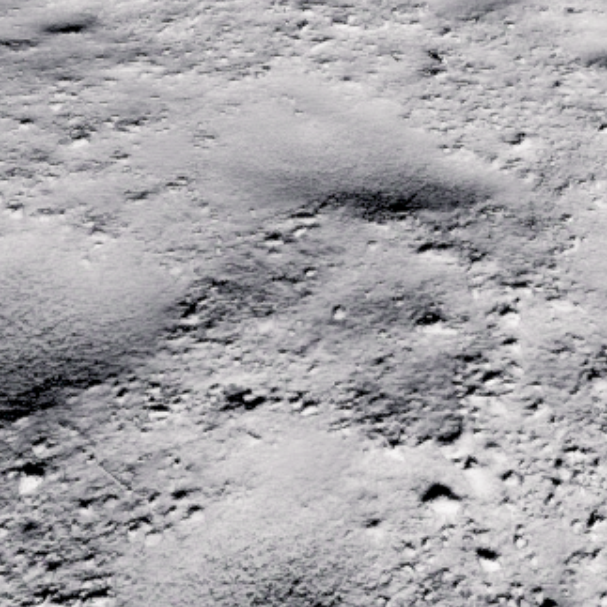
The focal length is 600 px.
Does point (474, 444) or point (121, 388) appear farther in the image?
point (121, 388)

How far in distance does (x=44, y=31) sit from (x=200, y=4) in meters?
1.09

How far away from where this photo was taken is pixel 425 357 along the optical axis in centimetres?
224

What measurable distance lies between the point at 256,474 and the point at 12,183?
188 cm

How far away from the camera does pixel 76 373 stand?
2.19 m

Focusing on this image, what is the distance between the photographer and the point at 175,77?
3672 mm

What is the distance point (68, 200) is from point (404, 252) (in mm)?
1545

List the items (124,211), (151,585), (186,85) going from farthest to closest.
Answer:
1. (186,85)
2. (124,211)
3. (151,585)

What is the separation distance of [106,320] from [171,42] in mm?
2490

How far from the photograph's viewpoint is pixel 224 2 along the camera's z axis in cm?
434

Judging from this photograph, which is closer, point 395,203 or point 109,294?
point 109,294

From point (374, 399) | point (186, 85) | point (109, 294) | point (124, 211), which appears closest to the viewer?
point (374, 399)

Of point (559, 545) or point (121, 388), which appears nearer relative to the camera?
point (559, 545)

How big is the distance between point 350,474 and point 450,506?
31 cm

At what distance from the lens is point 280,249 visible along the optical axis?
262 centimetres

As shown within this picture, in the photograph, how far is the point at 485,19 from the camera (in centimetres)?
419

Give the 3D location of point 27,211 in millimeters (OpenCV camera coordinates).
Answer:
(-1204, -424, 2765)

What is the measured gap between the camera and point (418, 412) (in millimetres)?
2083

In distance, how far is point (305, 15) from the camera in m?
4.19

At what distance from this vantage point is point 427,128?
332 centimetres

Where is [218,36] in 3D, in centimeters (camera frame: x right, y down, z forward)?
(-58, -186, 403)

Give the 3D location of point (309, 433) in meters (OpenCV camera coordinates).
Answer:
(0.03, 0.40, 2.03)

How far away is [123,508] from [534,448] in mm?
1269
